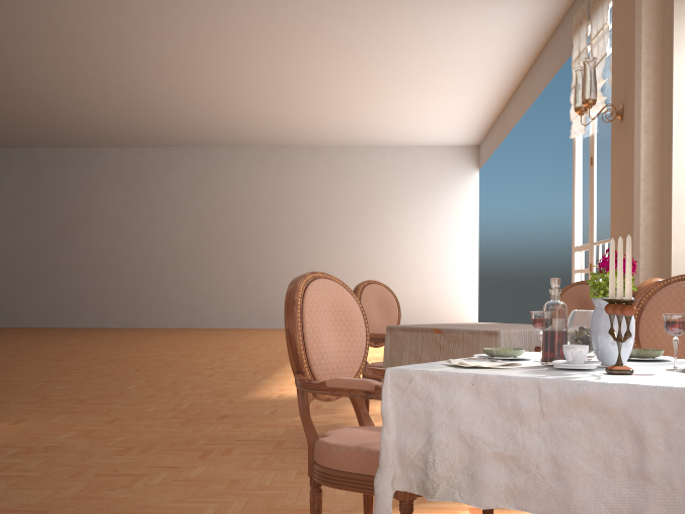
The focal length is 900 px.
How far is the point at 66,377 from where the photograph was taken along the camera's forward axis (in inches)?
344

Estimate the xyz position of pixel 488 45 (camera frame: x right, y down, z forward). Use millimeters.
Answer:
(1873, -2703, 11662)

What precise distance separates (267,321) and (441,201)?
4.64 meters

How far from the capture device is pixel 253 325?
19.7 meters

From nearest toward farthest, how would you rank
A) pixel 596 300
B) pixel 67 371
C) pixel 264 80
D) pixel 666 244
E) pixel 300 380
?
1. pixel 596 300
2. pixel 300 380
3. pixel 666 244
4. pixel 67 371
5. pixel 264 80

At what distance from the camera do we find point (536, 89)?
40.3ft

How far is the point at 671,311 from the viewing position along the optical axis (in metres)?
3.07

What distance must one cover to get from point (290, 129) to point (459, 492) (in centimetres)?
1599

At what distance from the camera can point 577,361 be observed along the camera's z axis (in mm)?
2183

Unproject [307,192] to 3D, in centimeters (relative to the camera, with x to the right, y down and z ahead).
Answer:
(-77, -141, 1979)

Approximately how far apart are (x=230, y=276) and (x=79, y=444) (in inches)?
586

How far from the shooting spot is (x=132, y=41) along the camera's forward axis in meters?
11.5

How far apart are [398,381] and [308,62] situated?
424 inches

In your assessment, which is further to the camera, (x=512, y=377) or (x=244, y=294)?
(x=244, y=294)

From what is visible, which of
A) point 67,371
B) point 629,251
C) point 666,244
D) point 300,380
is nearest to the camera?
point 629,251

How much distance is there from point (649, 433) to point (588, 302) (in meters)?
3.65

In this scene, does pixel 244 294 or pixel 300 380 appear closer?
pixel 300 380

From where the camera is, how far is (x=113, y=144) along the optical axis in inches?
773

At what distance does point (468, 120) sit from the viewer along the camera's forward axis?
1675cm

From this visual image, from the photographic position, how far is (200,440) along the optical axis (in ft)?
16.8

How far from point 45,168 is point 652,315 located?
18.8 metres

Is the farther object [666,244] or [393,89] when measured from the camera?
[393,89]

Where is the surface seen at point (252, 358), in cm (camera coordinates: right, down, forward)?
(-113, 128, 1126)
